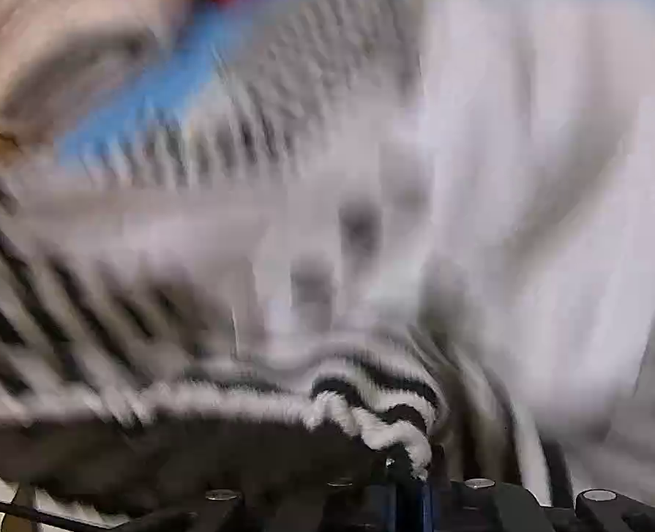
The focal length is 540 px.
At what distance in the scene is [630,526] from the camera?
0.071 meters

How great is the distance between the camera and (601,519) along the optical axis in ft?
0.236

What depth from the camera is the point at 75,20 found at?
2.724ft

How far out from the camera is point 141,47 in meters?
0.854

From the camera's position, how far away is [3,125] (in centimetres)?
101.7

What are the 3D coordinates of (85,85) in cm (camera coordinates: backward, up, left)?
(-93.2, 34.7, 46.6)

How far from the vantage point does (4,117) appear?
995mm

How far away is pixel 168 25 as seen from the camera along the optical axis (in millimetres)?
818

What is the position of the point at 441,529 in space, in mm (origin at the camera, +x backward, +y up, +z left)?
(-82, -43, -18)

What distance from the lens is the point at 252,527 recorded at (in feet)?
0.277

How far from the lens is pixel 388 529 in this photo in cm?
8.5
